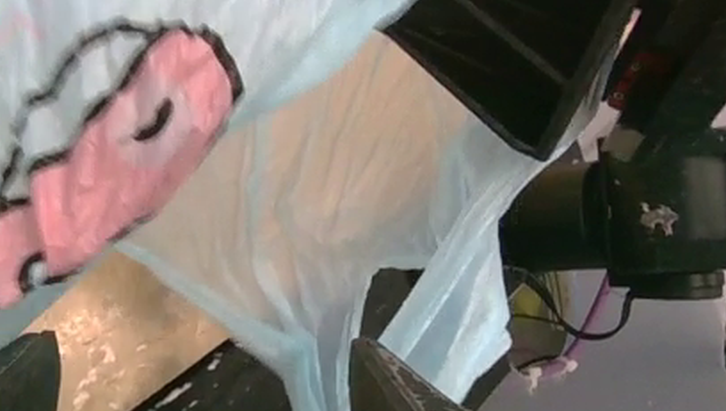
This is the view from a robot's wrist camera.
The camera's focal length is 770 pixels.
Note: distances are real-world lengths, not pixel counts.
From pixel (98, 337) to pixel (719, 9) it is 0.235 m.
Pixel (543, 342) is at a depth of 0.512 m.
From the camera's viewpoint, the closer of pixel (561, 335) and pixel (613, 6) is pixel (613, 6).
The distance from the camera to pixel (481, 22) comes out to 0.181 m.
